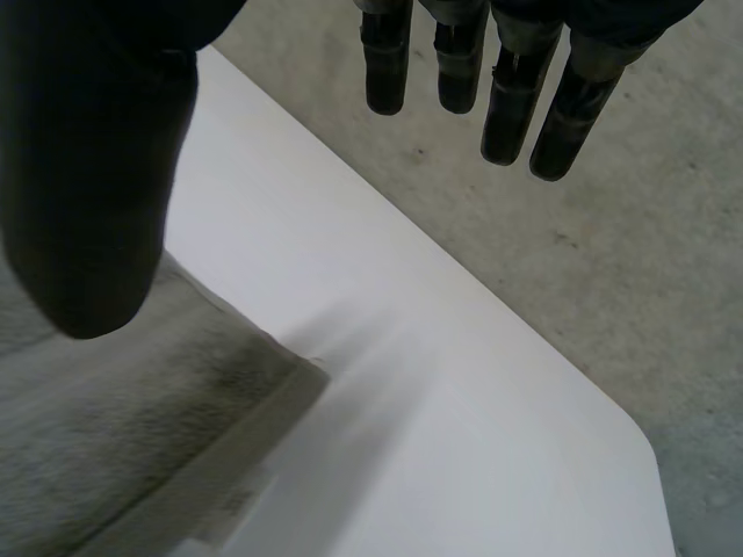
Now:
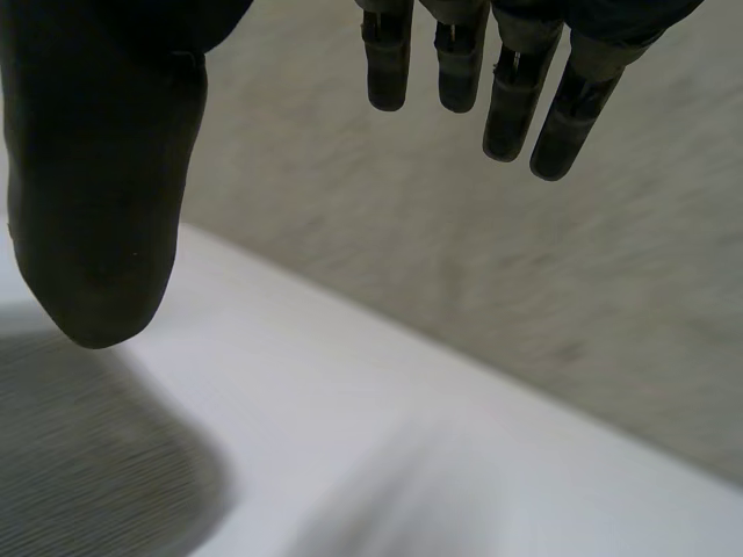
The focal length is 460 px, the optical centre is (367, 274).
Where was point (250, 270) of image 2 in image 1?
out of view
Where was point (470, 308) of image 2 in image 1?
[338, 92]
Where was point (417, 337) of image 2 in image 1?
[280, 109]
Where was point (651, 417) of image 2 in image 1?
[463, 233]
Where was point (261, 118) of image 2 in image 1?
out of view
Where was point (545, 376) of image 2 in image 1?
[386, 176]
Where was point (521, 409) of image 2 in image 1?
[345, 189]
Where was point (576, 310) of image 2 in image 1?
[431, 115]
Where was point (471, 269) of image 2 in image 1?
[349, 49]
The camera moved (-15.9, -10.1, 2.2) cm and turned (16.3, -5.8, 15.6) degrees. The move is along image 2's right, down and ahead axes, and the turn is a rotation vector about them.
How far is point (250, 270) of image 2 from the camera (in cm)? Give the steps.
In image 1: out of view, so can't triangulate
Depth: about 72.7 cm
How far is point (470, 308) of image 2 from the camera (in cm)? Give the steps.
In image 1: (338, 92)
Lens distortion: small
Without the rotation = (338, 92) rotated by (-16.3, 5.8, -15.6) degrees = (357, 238)
Shift in x = 357 - 470 = -113 px
Pixels from centre = 357 - 367 = -10 px
Depth = (focal length * move right - pixels from centre * move ahead) / shift = (460 * (-15.9) - (-10) * 2.2) / (-113) = (-7314 - (-22)) / (-113) = -7292 / (-113) = 64.5 cm
